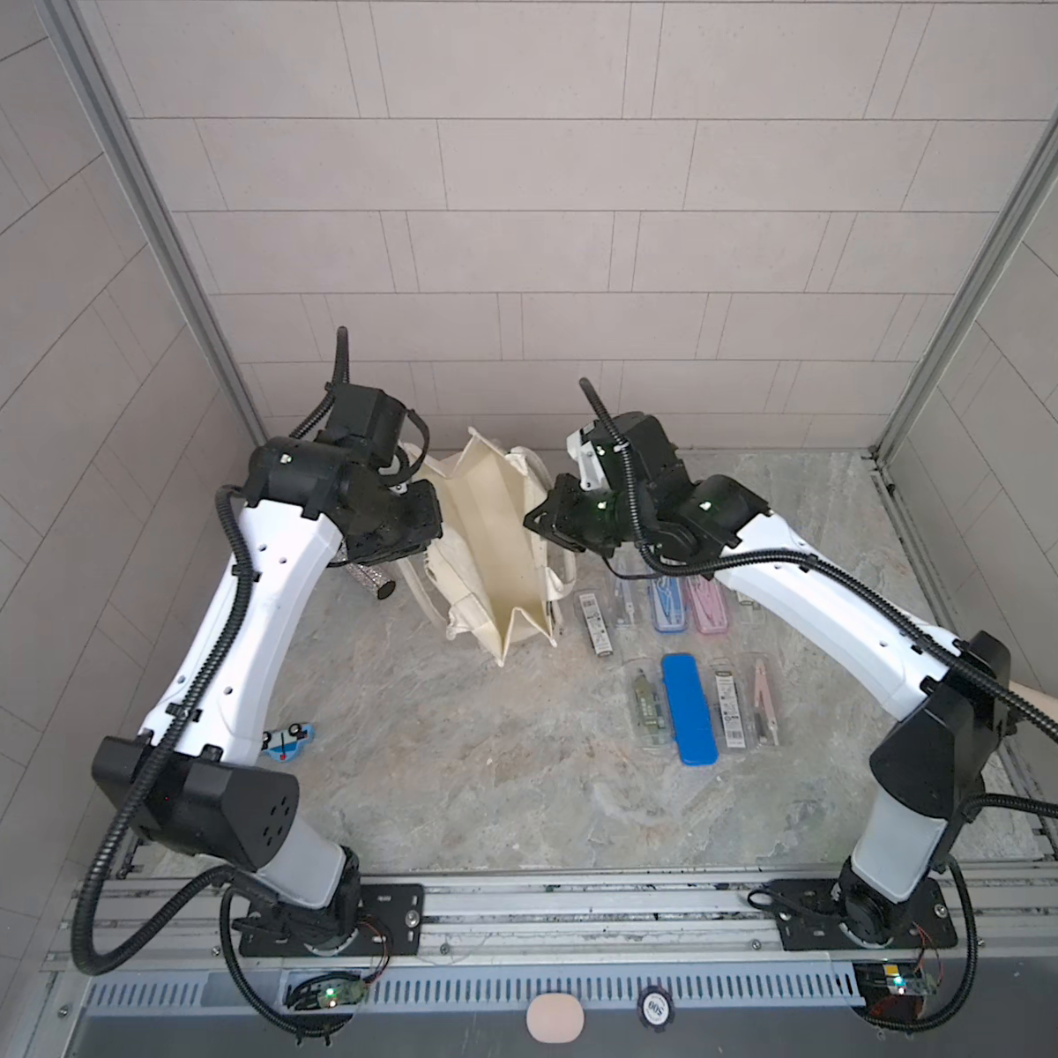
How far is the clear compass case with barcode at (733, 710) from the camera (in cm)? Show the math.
Endpoints: (733, 669), (733, 751)
True size ≈ 11.0 cm
Size in pixels = 751 - 669 = 82 px
Focal length ≈ 650 px
Distance = focal length × true size / size in pixels = 650 × 11.0 / 82 = 87.2 cm
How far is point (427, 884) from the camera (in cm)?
76.5
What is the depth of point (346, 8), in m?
0.731
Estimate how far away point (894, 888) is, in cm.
61.1
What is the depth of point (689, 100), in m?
0.807
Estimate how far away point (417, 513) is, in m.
0.657
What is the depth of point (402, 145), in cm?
83.6
